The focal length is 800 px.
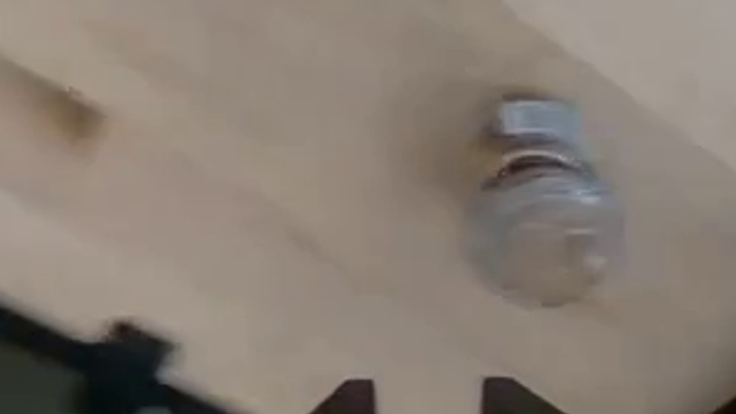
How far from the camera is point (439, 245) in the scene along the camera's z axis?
27.0cm

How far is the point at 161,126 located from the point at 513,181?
11.1 centimetres

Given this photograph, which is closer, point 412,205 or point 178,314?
point 412,205

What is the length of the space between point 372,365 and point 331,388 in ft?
0.07

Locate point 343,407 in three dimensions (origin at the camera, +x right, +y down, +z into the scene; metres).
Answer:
(-0.003, 0.024, 0.093)

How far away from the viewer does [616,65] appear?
0.23m

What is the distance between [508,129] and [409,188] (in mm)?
46

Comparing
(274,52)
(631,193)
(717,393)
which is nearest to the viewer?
(274,52)

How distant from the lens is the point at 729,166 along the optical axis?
25.2cm

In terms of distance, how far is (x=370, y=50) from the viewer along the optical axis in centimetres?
23.3

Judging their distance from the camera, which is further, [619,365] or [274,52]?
[619,365]

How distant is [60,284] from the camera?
0.28m

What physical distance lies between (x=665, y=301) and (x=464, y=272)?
0.239ft

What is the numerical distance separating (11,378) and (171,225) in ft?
0.34

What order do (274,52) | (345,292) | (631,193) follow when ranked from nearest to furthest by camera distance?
1. (274,52)
2. (631,193)
3. (345,292)

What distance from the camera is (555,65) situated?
0.772 ft

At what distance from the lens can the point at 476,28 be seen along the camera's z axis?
0.23m

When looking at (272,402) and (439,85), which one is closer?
(439,85)

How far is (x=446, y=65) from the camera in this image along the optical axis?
0.24m

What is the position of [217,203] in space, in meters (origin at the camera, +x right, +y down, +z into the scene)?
(-0.049, -0.001, 0.263)

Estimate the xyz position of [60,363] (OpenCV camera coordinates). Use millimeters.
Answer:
(-119, 60, 301)

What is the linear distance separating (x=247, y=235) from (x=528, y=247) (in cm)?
10.7

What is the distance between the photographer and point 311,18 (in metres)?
0.23
